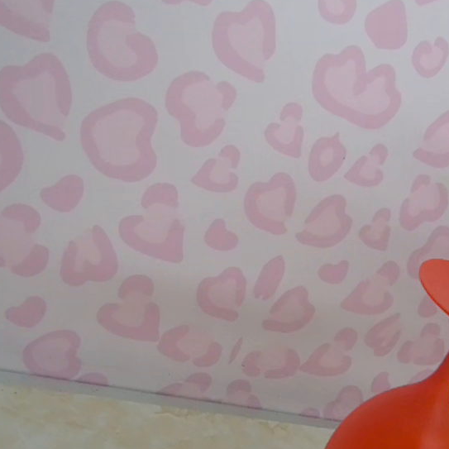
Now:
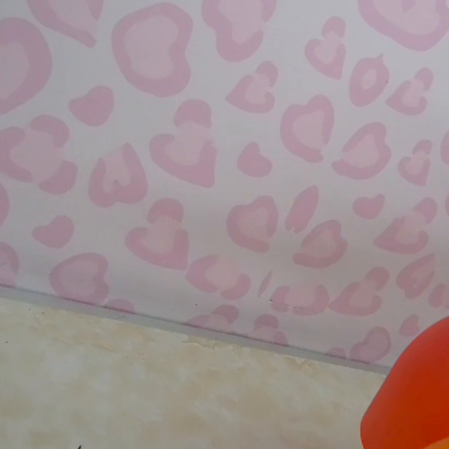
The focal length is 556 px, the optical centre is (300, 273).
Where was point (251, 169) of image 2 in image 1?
[218, 243]
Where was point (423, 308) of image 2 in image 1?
[393, 365]
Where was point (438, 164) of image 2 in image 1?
[398, 229]
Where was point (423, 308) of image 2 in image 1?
[393, 364]
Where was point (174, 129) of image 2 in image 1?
[142, 210]
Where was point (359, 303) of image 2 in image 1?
[329, 364]
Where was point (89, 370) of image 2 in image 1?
out of view
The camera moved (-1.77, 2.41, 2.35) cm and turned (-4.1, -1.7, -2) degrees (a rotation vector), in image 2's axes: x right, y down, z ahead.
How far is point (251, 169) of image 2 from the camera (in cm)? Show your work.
Same point in image 1: (218, 243)
Lens distortion: small, but non-square pixels can throw off triangulation
Estimated depth ≈ 55.7 cm
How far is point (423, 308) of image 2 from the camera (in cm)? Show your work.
Same point in image 1: (393, 364)
Lens distortion: small, but non-square pixels can throw off triangulation
Estimated depth ≈ 74.3 cm
